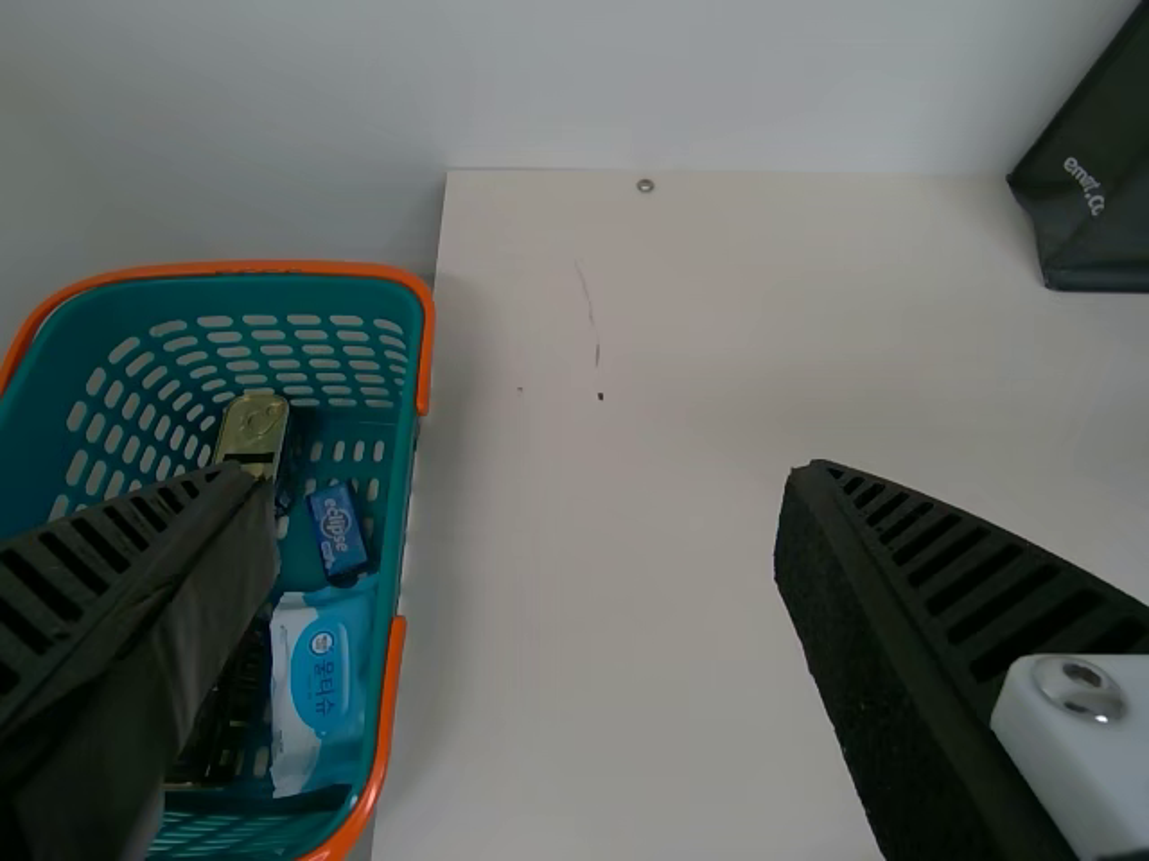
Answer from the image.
Query: Estimate the real-world distance between the small blue box seen at (336, 531) and the white-and-blue packet seen at (318, 689). No need to be exact. Use a full sentence.
Result: The 3D distance between the small blue box and the white-and-blue packet comes to 13cm.
Query: distance between the gold-lidded tin seen at (257, 426) and the teal basket seen at (397, 521)? No need to be exact. Use a full sentence.
Result: A string stretched from the gold-lidded tin to the teal basket would measure 25cm.
Query: Do you know how wide the small blue box is? No need to be exact. Tell me briefly.
Result: Width-wise, the small blue box comes in at 4cm.
Query: what depth is the small blue box at
No need to be exact. Use a full sentence.
Result: The z-distance from the camera to the small blue box is 57cm.
Query: depth of the gold-lidded tin
No need to be exact. Use a full sentence.
Result: The camera sees the gold-lidded tin at a depth of 59cm.
Query: Now determine: the teal basket or the white-and-blue packet, which is farther from the camera? Use a full sentence.
Result: Between the teal basket and the white-and-blue packet, the more distant from the lens is the white-and-blue packet.
